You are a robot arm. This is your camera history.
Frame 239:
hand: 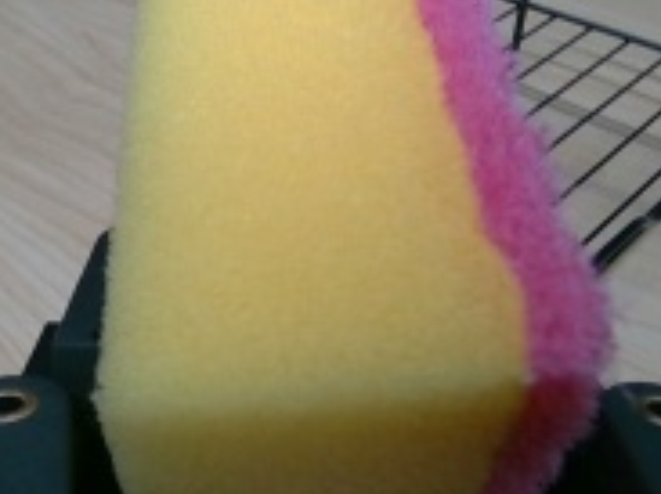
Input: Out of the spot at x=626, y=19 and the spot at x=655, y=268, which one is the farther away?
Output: spot at x=626, y=19
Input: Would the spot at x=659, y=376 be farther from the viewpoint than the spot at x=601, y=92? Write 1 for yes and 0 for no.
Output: 0
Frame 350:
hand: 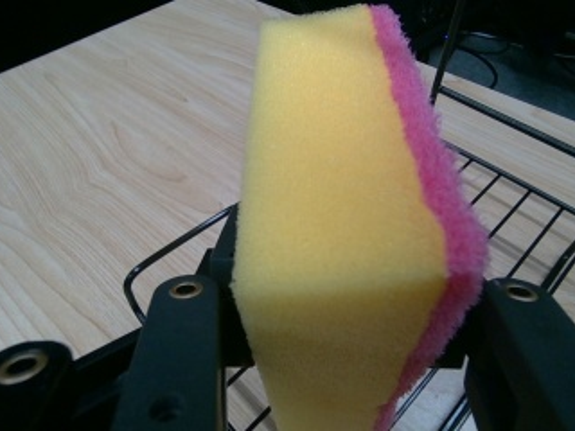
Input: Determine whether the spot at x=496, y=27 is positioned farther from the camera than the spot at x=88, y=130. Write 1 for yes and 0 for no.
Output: 1
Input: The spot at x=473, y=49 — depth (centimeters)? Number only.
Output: 159.9
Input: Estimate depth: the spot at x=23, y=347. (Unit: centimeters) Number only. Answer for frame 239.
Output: 27.7
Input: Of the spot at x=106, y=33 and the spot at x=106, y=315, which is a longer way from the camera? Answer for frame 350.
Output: spot at x=106, y=33
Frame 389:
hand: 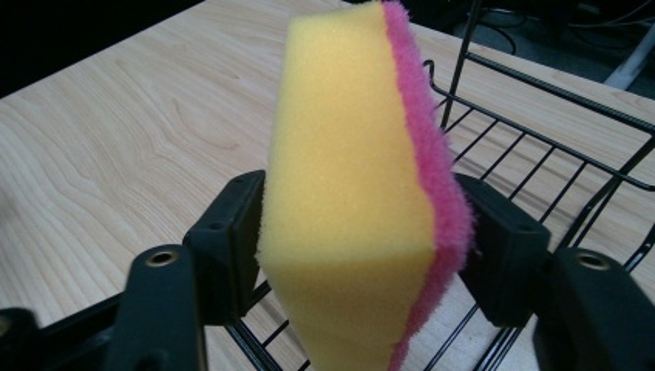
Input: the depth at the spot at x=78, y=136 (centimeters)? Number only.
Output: 28.9
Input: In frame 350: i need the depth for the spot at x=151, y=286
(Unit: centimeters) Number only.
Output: 22.1
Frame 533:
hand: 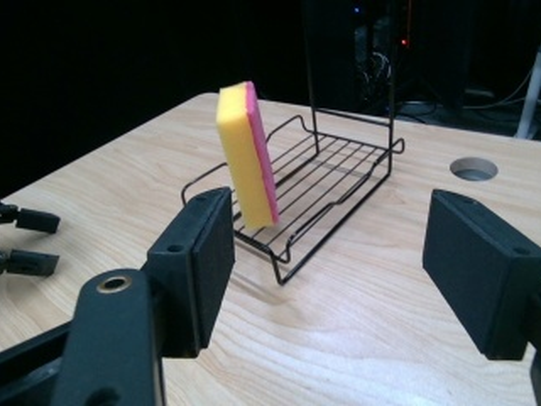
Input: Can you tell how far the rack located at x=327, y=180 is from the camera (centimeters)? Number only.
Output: 43.4
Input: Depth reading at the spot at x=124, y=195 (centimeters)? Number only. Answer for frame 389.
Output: 24.4
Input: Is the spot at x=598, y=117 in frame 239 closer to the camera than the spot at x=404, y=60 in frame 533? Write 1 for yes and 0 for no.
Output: 1
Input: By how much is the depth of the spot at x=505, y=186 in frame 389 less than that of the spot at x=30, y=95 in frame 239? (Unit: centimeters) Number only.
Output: 17.8
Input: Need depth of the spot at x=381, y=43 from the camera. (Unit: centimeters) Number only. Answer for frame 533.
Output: 181.0
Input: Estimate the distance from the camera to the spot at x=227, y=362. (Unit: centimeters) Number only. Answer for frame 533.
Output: 27.5
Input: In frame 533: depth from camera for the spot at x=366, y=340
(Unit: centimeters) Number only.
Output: 26.4
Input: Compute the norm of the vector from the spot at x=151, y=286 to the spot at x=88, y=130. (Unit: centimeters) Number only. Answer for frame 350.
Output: 16.5
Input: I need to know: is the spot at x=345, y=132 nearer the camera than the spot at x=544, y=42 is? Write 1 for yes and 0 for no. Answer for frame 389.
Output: 1
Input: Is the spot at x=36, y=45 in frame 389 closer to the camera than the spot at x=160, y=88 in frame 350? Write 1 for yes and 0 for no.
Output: 0
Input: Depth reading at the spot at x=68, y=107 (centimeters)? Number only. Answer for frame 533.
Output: 95.6
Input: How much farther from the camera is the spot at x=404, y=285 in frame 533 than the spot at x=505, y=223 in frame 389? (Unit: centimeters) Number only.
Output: 22.0
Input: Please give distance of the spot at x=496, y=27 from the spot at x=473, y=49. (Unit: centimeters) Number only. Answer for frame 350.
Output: 14.2
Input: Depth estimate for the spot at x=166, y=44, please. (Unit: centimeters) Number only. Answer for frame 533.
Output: 113.0
